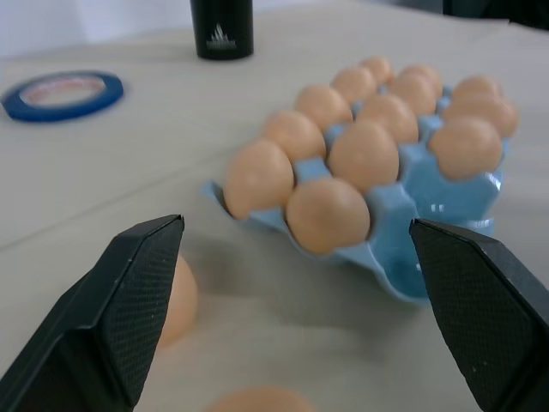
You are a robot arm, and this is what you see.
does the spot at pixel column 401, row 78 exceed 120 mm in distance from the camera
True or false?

true

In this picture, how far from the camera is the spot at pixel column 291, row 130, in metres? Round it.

Somewhere near 0.20 m.

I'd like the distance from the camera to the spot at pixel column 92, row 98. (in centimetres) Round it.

The spot at pixel column 92, row 98 sits about 36 cm away.

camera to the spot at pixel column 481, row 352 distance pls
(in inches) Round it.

3 in, roughly.

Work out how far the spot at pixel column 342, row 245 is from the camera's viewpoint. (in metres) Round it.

0.15 m or so.

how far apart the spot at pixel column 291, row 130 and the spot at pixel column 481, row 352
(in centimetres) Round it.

That's roughly 16 cm.

